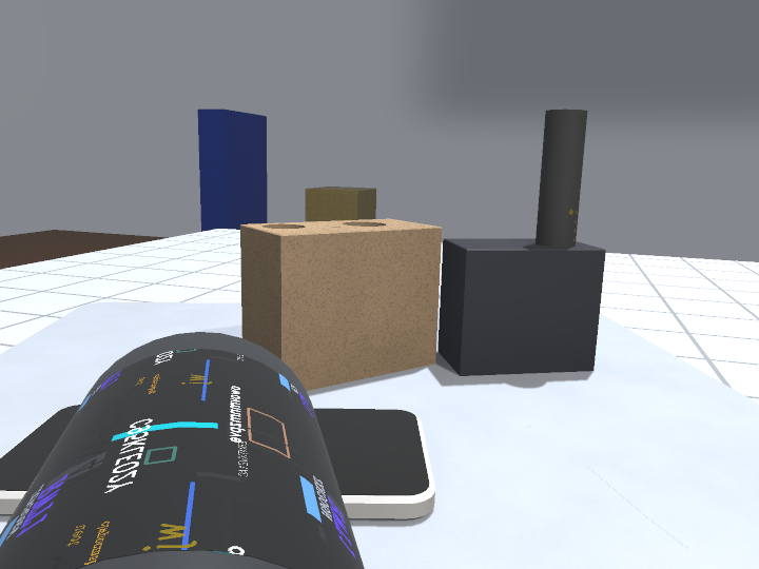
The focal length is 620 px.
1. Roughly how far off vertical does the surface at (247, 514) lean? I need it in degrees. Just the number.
71
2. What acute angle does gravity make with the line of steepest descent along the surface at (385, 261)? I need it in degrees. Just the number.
0
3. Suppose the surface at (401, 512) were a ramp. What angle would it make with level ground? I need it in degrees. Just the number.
89
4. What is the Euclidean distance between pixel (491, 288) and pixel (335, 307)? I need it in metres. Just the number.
0.08
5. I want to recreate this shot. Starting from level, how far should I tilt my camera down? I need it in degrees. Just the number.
11
